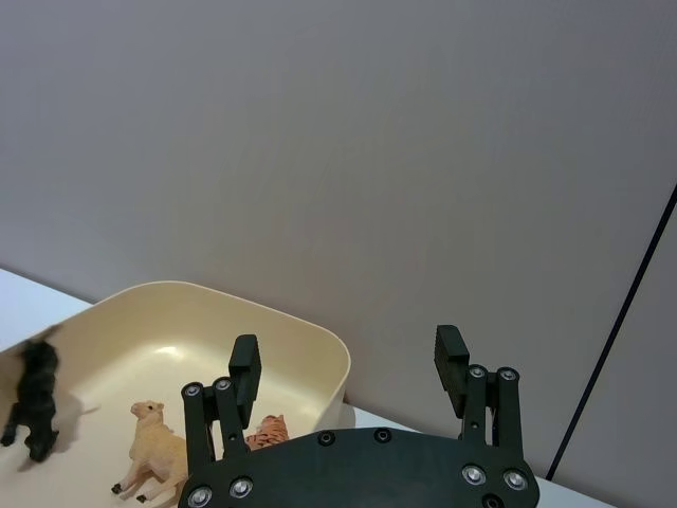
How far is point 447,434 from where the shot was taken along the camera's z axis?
0.375 metres

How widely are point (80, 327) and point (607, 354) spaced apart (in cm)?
42.4

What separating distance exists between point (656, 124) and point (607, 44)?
0.050 meters

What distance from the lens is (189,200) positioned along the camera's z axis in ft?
1.277

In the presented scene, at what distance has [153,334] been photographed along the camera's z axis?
0.438 meters

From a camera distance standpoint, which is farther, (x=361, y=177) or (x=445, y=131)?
(x=361, y=177)

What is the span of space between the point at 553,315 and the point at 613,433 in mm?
106

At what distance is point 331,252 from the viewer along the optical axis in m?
0.347

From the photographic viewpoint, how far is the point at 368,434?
115mm

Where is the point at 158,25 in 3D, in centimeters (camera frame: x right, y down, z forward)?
(-14.1, -18.0, 32.5)

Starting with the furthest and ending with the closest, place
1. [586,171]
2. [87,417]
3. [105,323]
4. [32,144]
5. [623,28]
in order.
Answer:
[32,144], [105,323], [87,417], [586,171], [623,28]

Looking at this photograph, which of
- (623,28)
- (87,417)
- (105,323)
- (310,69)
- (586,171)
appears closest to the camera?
(623,28)

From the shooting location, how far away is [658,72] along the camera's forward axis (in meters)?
0.215

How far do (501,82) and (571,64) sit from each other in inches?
1.44

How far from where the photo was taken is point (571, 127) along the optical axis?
23.9 cm

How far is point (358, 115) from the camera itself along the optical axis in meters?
0.289

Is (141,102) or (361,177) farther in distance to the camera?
(141,102)

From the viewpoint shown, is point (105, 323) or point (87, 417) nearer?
point (87, 417)

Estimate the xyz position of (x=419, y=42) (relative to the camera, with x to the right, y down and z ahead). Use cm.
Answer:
(5.1, -13.1, 25.6)

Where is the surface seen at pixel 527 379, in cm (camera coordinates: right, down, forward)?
(14.6, 9.6, 31.9)

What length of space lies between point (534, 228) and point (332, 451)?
0.710 feet

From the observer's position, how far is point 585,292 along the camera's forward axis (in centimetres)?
27.2

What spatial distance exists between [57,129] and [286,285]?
28.8 cm
